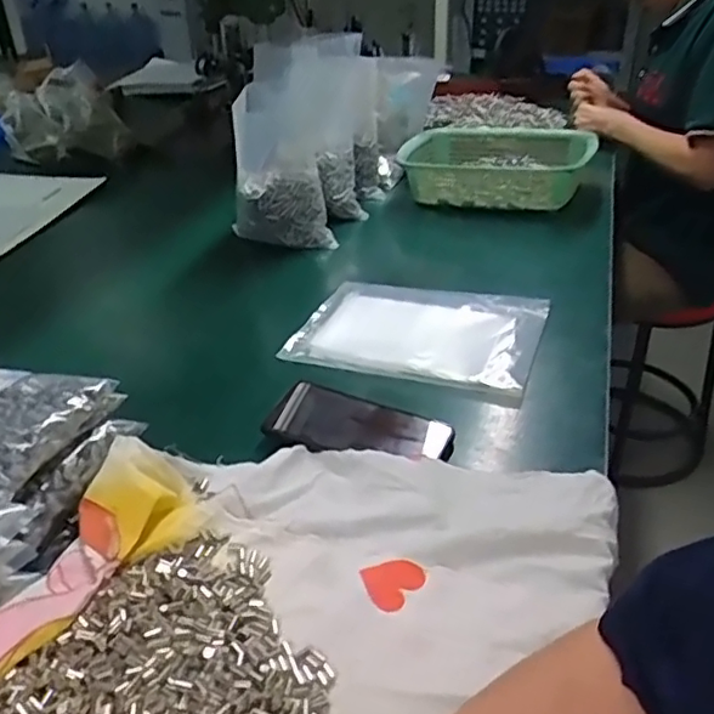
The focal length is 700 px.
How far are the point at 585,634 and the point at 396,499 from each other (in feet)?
0.69

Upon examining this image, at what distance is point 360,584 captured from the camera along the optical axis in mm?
493

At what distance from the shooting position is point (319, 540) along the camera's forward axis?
52.8cm

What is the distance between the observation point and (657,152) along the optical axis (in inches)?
44.66

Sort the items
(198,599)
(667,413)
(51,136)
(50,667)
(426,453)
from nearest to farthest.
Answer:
(50,667), (198,599), (426,453), (51,136), (667,413)

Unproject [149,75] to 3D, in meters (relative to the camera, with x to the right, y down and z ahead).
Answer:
(-0.621, -0.843, 2.094)

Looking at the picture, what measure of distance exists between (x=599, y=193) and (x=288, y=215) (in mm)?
485

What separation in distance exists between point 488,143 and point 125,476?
0.85 metres

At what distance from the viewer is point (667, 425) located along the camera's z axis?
162.9 centimetres

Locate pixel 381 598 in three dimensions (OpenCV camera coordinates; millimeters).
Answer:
(17, 167, 484)

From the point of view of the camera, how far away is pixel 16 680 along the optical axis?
410 mm

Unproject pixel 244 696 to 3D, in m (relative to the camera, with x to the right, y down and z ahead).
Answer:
(-0.067, 0.202, 0.416)

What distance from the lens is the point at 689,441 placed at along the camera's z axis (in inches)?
61.73

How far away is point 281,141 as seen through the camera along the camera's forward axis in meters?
1.01

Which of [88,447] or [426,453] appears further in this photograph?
[426,453]

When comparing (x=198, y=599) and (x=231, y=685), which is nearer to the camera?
(x=231, y=685)

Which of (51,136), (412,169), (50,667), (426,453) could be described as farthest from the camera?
(51,136)

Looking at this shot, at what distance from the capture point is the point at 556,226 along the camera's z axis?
106.2cm

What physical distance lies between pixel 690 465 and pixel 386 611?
1.31m

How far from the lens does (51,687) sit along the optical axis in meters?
0.40

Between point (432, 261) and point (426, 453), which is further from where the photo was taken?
point (432, 261)

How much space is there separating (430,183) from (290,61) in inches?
13.85

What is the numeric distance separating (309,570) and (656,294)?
3.353ft
